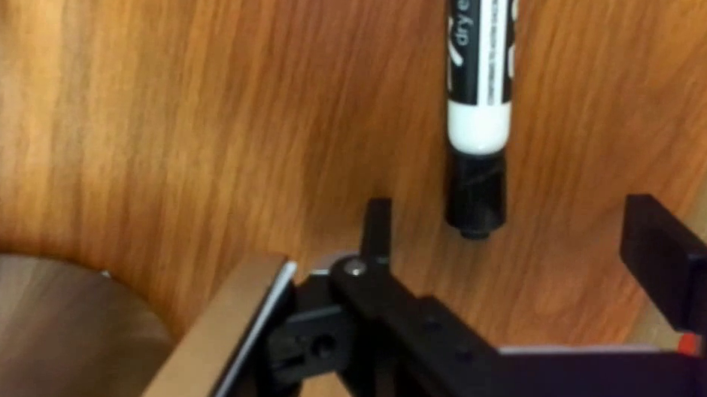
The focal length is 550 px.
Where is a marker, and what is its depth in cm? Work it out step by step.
Pixel: (483, 199)
Opposite edges: (447, 61), (513, 65)
Size in pixels = √((513 - 447)² + (65 - 61)²) = 66 px
Real size ≈ 1.8 cm
Distance = focal length × real size / size in pixels = 550 × 1.8 / 66 = 15.0 cm
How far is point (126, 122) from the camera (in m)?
0.146
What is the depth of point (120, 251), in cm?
15.8
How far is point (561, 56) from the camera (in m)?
0.167
